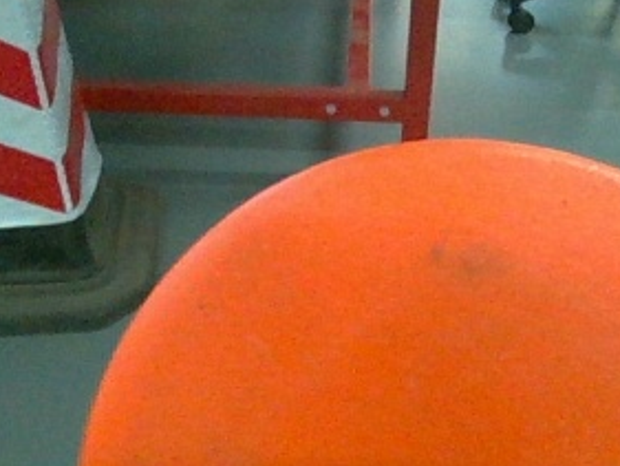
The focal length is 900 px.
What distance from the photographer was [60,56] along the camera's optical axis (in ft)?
3.65

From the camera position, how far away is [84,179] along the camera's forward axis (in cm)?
115.0

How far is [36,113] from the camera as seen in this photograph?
3.423 feet

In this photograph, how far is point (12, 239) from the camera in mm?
1093

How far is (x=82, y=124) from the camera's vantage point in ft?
3.88

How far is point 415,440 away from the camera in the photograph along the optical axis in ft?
0.22

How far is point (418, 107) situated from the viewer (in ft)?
4.42

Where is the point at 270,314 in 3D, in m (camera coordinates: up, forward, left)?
(-0.007, 0.073, 0.003)

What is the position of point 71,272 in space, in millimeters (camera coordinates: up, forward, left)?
(-49, 1116, 298)

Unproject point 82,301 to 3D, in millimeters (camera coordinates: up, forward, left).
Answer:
(-83, 1084, 276)

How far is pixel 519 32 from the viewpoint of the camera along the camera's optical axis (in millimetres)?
2098

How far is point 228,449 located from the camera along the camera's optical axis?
70 mm
